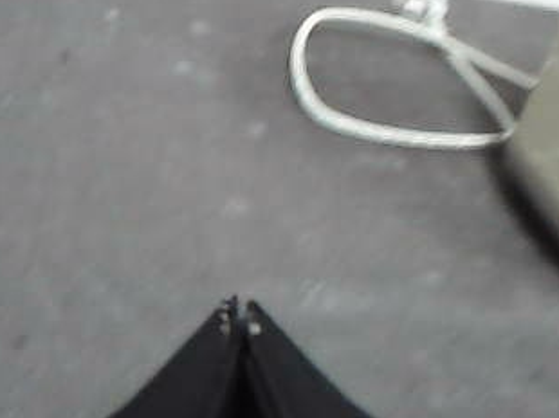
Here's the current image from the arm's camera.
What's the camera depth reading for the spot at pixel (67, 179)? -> 0.399 m
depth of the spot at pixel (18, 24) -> 0.528 m
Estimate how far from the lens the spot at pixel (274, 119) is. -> 0.503 m
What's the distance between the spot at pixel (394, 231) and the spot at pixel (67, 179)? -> 0.169 m
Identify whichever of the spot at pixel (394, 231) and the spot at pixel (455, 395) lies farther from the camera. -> The spot at pixel (394, 231)
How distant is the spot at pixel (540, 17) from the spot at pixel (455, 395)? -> 0.582 m
